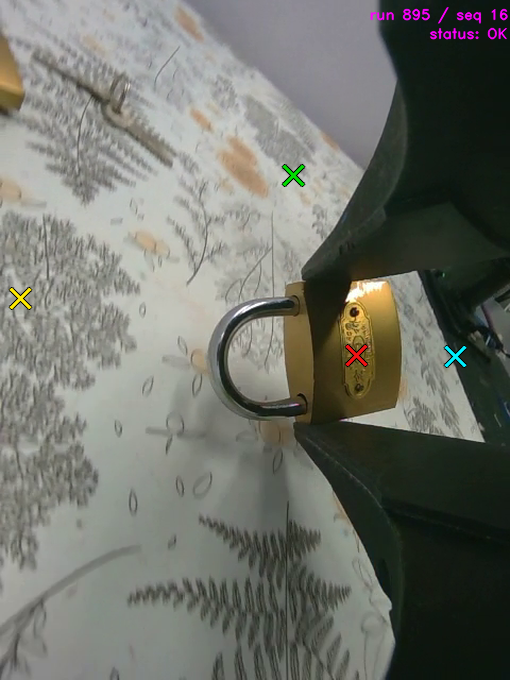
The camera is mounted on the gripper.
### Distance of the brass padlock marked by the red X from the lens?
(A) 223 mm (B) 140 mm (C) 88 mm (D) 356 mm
B

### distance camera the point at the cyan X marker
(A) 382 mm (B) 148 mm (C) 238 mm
A

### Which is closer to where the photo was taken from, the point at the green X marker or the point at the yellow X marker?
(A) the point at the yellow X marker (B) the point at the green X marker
A

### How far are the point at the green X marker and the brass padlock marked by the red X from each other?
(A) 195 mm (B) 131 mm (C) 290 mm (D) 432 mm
C

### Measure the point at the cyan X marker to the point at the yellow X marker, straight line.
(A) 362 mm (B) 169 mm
A

